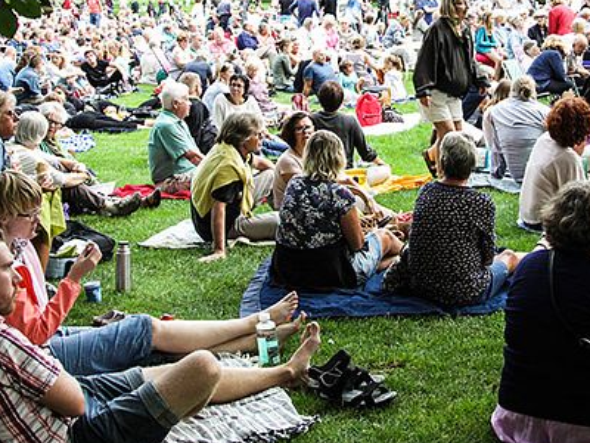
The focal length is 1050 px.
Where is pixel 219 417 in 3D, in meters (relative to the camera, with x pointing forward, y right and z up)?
(4.61, -0.33, -0.86)

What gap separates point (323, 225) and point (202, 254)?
1.67 meters

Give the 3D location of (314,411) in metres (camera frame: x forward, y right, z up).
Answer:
(4.80, 0.09, -0.86)

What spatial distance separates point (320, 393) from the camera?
4922mm

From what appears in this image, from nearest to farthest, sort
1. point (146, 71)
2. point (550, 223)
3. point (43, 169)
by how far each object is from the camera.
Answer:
point (550, 223), point (43, 169), point (146, 71)

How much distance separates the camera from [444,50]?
9.07 meters

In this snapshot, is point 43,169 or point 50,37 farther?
point 50,37

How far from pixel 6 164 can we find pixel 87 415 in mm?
2901

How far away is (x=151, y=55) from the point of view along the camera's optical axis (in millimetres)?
19412

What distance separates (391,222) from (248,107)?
3.62 metres

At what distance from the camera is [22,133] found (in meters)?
7.77

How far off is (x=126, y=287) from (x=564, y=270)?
3.48m

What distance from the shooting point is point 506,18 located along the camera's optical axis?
18.5 metres

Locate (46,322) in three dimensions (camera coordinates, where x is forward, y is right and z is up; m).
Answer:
(4.47, -1.07, -0.44)

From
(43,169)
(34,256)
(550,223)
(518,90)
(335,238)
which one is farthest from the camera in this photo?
(518,90)

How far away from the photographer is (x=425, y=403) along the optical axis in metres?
4.88

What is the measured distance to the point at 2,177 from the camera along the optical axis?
505cm

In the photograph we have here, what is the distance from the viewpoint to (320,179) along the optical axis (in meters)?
6.27

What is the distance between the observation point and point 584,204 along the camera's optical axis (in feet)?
13.5

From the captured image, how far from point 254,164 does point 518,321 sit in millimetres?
5342

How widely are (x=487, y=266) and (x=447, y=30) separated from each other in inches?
139

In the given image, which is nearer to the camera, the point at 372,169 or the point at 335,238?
the point at 335,238

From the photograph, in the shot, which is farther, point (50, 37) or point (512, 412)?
point (50, 37)
